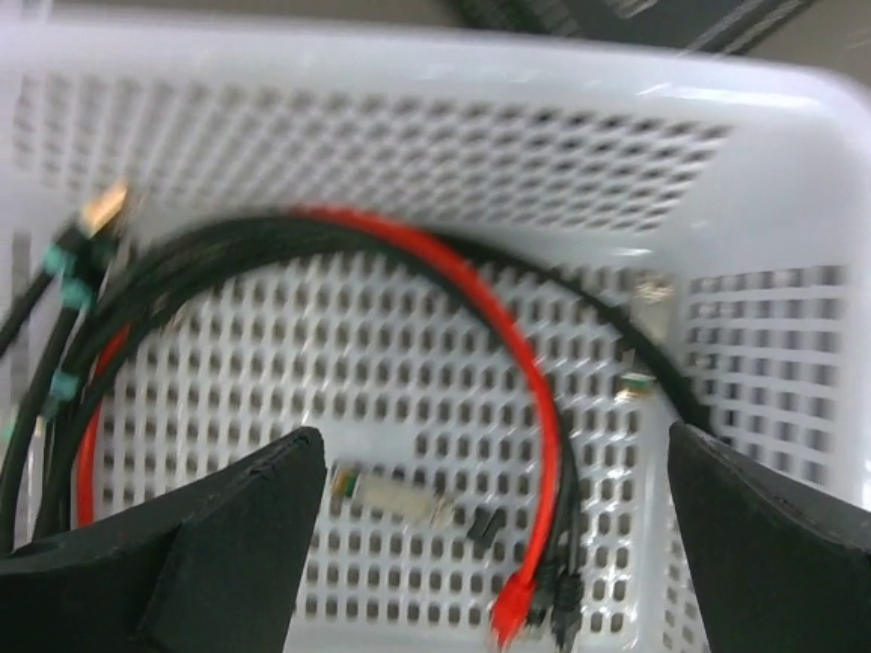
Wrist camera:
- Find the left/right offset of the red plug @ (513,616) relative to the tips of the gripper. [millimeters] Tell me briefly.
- Maybe 9 mm to the right.
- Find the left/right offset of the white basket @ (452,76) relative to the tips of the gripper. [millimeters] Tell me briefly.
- Maybe 12 mm to the left.
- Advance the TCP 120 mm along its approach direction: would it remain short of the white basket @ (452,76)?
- No
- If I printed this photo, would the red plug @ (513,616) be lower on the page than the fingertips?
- Yes.
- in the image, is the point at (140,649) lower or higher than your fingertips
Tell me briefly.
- In the image, the point at (140,649) appears lower than the fingertips.
